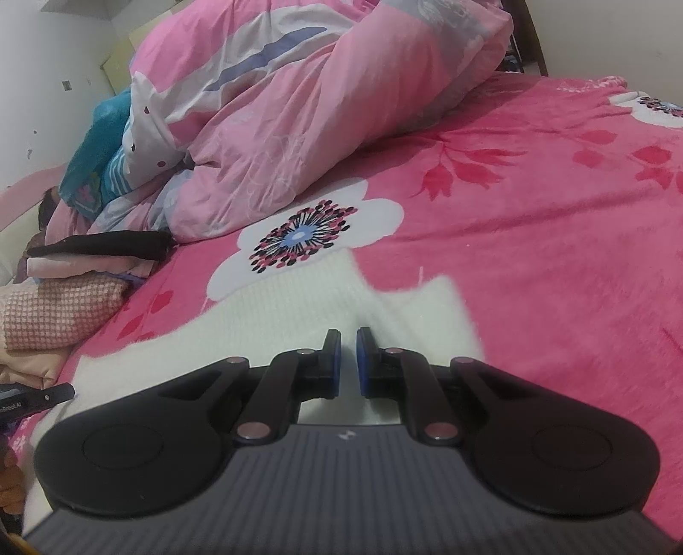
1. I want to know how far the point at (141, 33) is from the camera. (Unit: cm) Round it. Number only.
144
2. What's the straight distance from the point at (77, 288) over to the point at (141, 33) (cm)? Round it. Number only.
224
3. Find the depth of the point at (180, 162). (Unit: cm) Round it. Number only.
62
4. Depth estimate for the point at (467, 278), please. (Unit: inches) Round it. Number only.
8
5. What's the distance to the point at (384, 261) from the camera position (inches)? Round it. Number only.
10
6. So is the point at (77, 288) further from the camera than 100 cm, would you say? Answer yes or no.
No
